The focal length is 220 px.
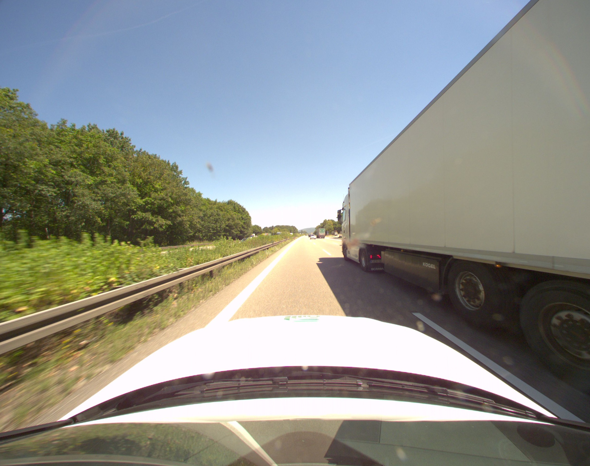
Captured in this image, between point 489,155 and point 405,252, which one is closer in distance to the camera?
point 489,155

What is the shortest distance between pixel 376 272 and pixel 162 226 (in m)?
51.2

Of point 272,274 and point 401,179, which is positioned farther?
point 272,274

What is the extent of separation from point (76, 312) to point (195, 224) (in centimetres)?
5551

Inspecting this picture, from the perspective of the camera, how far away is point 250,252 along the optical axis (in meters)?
13.0

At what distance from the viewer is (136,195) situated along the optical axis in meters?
34.5

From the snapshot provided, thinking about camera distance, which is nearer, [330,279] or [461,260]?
[461,260]

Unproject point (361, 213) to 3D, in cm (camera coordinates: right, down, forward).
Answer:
(255, -75, 898)

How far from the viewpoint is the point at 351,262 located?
11.4 meters

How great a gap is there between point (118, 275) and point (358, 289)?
535cm

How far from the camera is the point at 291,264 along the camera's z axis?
11.2 m

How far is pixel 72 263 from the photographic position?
3241 millimetres

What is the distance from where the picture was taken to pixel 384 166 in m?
6.58

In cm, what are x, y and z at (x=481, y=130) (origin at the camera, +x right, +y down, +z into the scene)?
(252, -137, 305)

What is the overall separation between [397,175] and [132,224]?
170 feet

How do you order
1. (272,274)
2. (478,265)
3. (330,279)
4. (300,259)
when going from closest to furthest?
(478,265) → (330,279) → (272,274) → (300,259)

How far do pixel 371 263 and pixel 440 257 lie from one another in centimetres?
338

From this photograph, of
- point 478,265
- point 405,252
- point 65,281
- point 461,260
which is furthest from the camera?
point 405,252

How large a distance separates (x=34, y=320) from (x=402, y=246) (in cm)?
631

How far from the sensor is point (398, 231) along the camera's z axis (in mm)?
5653

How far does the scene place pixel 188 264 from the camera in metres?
6.83

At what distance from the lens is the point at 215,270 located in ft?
28.5

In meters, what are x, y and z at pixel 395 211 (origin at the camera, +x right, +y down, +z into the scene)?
(2.54, -0.52, 5.86)
